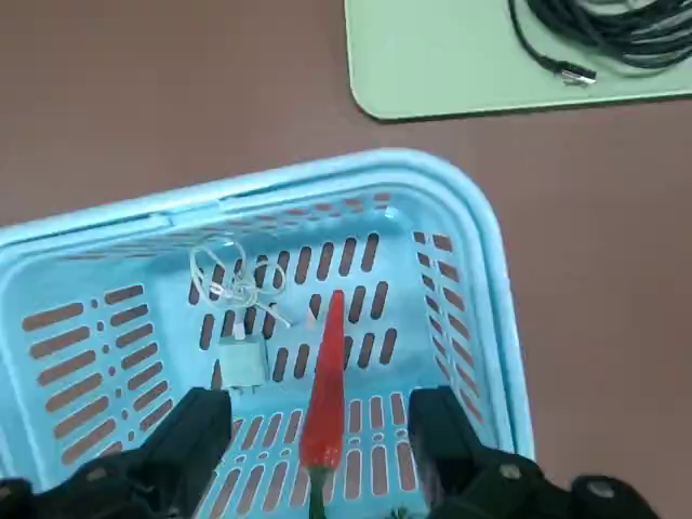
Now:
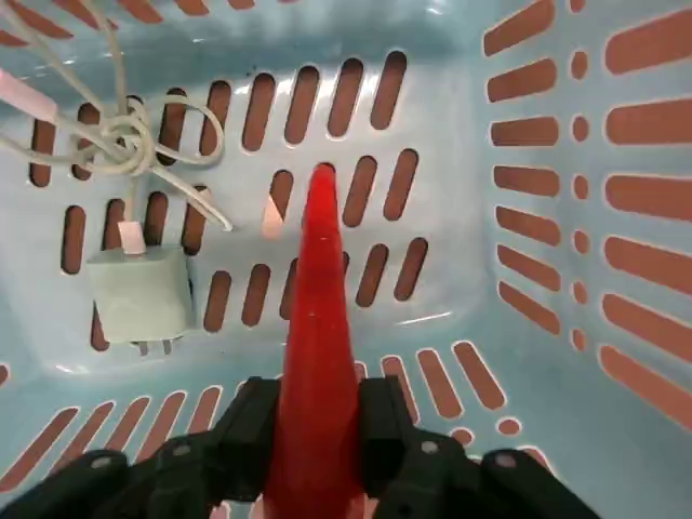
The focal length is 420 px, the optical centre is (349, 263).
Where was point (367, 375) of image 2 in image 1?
[361, 407]
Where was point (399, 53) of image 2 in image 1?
[374, 233]
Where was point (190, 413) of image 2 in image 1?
[265, 428]
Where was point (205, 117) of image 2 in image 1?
[276, 269]
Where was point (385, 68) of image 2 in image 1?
[368, 241]
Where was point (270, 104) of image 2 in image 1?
[309, 261]
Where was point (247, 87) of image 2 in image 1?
[297, 253]
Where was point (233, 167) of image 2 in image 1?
[290, 293]
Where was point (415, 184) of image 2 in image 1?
[387, 299]
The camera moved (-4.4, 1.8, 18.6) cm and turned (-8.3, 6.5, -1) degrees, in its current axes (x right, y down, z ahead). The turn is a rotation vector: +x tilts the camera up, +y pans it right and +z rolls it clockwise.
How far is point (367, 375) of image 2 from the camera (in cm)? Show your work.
Match in image 1: (361, 407)
Lens distortion: small
Without the rotation = (361, 407) rotated by (8.3, -6.5, 1) degrees = (312, 342)
Shift in x = 312 − 367 = -55 px
Pixels from centre = 312 − 349 = -37 px
Depth = (focal length × move right − pixels from centre × move ahead) / shift = (420 × (-4.4) − (-37) × 18.6) / (-55) = (-1848 − (-688.2)) / (-55) = -1159.8 / (-55) = 21.1 cm
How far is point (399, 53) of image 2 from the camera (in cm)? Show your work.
Match in image 1: (374, 233)
Lens distortion: small
Without the rotation = (374, 233) rotated by (8.3, -6.5, 1) degrees = (327, 171)
Shift in y = 171 − 53 = 118 px
Pixels from centre = 171 − 263 = -92 px
Depth = (focal length × move down − pixels from centre × move ahead) / shift = (420 × 1.8 − (-92) × 18.6) / 118 = (756 − (-1711.2)) / 118 = 2467.2 / 118 = 20.9 cm
